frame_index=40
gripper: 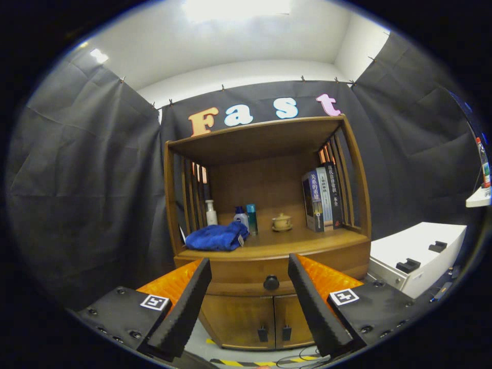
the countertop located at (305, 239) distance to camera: 49.7 centimeters
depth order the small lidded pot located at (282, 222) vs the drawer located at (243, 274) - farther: The small lidded pot
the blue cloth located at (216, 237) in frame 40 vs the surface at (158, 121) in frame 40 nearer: The blue cloth located at (216, 237) in frame 40
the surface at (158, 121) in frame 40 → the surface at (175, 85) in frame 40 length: 85.6 centimeters
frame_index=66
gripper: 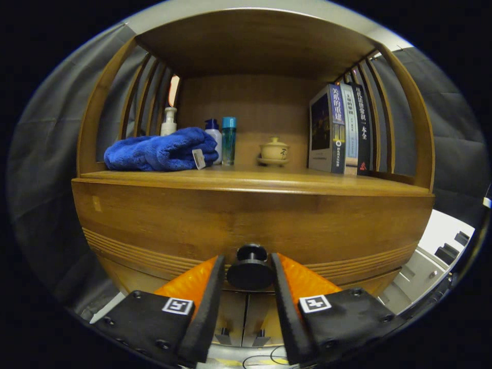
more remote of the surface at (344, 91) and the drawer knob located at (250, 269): The surface at (344, 91)
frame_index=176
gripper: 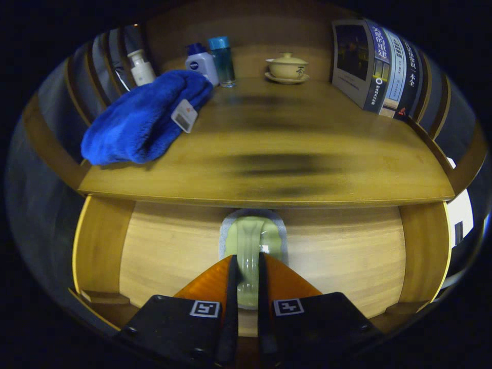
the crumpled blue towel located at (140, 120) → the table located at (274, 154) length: 14.0 centimeters
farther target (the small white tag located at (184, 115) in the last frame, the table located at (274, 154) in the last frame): The small white tag
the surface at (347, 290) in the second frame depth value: 6.0 centimeters
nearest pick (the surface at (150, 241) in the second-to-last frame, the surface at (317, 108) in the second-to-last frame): The surface at (150, 241) in the second-to-last frame
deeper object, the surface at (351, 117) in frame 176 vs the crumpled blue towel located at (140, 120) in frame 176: The surface at (351, 117) in frame 176
